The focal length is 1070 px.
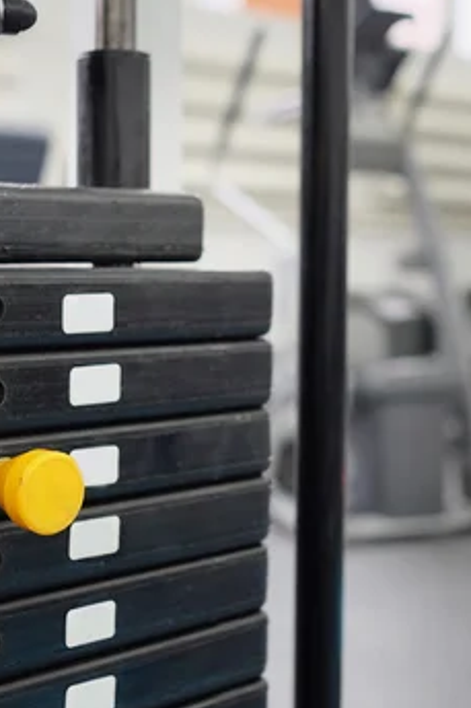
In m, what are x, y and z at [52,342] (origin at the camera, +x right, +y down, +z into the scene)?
(-0.08, -0.01, 0.47)

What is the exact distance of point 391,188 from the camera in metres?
4.09

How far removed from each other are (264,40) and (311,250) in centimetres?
283

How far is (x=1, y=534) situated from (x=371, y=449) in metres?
2.22

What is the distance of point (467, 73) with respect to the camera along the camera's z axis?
14.6 feet

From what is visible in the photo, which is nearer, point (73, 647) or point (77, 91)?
point (73, 647)

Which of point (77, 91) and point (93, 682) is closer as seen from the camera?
point (93, 682)

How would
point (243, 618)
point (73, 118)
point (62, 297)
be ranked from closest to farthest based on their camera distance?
point (62, 297)
point (243, 618)
point (73, 118)

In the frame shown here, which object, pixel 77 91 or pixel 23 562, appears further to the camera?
pixel 77 91

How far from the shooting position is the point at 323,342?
58 centimetres

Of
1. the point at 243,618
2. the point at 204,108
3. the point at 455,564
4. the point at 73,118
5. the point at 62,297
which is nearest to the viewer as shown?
the point at 62,297

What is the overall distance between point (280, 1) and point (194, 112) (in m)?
0.66

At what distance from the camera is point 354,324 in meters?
3.38

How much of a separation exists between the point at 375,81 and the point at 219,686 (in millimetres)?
2039

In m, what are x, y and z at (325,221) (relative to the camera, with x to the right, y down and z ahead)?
(0.05, -0.07, 0.57)

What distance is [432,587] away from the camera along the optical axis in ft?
7.15

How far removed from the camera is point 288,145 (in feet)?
12.3

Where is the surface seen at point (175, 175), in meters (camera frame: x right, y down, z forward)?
(-0.04, -0.13, 0.77)

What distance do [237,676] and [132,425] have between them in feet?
0.50

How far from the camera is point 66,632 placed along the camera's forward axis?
1.63ft

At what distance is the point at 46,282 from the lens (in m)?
0.47

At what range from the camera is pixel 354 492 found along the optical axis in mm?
2667

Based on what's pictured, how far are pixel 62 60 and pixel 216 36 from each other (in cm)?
69
